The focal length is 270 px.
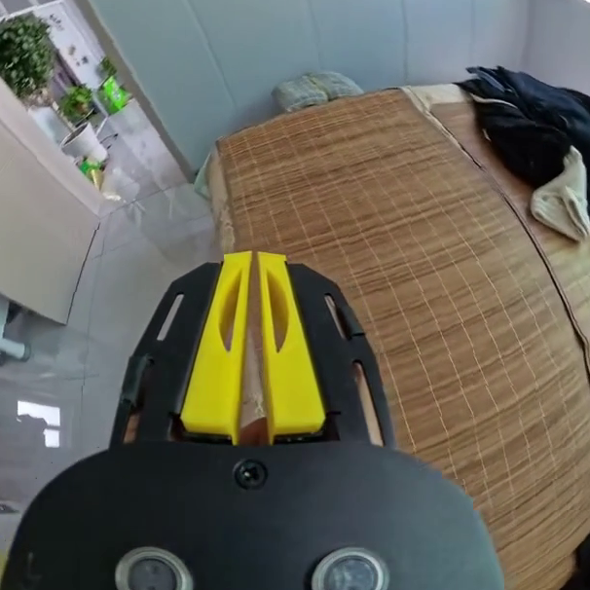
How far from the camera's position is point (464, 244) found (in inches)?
20.99

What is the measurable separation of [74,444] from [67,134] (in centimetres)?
258.1

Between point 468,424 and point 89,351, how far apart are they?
1580 mm

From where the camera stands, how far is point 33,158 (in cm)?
104.3

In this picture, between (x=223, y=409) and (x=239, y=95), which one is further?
(x=239, y=95)

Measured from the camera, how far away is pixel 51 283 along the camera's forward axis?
1187 mm

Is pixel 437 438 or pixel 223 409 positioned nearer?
pixel 223 409

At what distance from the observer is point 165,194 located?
5.242 feet

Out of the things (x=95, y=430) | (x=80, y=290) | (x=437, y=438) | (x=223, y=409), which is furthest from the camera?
(x=80, y=290)

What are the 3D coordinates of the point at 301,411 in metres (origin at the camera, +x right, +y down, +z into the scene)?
(0.002, 0.029, 0.066)

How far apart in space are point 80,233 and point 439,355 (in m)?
2.033

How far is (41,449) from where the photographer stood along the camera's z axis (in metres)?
0.949

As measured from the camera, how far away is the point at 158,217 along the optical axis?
59.41 inches

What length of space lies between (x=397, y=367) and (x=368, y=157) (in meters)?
0.539

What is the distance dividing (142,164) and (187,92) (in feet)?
3.482

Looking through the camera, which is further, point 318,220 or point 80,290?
point 80,290

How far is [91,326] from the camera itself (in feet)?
4.054

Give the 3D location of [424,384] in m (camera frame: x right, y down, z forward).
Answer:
(0.229, 0.157, 0.448)

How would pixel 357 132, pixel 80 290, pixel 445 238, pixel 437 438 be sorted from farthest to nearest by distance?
pixel 80 290, pixel 357 132, pixel 445 238, pixel 437 438

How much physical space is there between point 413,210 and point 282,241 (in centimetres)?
31.3

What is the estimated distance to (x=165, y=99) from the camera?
3.489ft

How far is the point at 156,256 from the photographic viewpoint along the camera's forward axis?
1366mm

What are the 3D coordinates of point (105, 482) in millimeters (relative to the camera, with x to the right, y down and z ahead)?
(-37, 40, 40)
